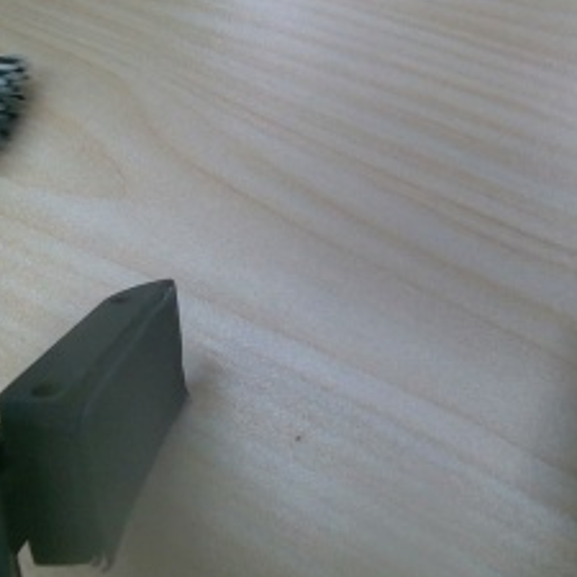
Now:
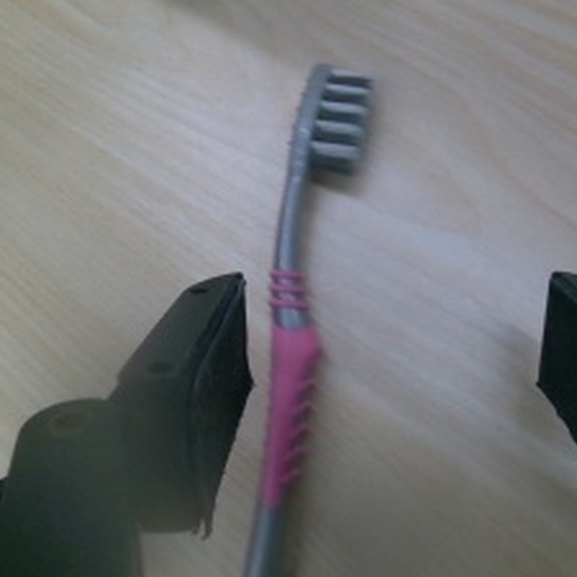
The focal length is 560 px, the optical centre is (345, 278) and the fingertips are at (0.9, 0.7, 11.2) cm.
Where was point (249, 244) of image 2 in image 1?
out of view
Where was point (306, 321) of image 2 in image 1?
out of view
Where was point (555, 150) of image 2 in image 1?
[212, 119]
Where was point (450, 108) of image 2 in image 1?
[112, 91]
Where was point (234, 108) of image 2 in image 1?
out of view
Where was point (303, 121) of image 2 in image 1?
out of view
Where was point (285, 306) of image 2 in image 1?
out of view
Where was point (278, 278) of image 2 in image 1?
out of view
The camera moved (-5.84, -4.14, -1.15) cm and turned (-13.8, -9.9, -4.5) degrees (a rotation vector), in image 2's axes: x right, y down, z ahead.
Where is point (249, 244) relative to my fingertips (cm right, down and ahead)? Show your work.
Same point in image 1: out of view, so can't triangulate
Depth ~ 14.4 cm
Right of the camera = (x - centre x) * depth / focal length = (249 - 345) * 14.4 / 560 = -2.5 cm
Down from the camera = (y - centre y) * depth / focal length = (244 - 278) * 14.4 / 560 = -0.9 cm
Offset = (right, down, depth) - fingertips = (-2.5, -0.9, 14.4) - (0.9, 0.7, 11.2) = (-3.4, -1.6, 3.2) cm
Between the fingers? no
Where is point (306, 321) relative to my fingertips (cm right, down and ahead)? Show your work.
Same point in image 1: out of view, so can't triangulate
Depth ~ 12.9 cm
Right of the camera = (x - centre x) * depth / focal length = (306 - 345) * 12.9 / 560 = -0.9 cm
Down from the camera = (y - centre y) * depth / focal length = (321 - 278) * 12.9 / 560 = 1.0 cm
Offset = (right, down, depth) - fingertips = (-0.9, 1.0, 12.9) - (0.9, 0.7, 11.2) = (-1.8, 0.3, 1.7) cm
Between the fingers? maybe
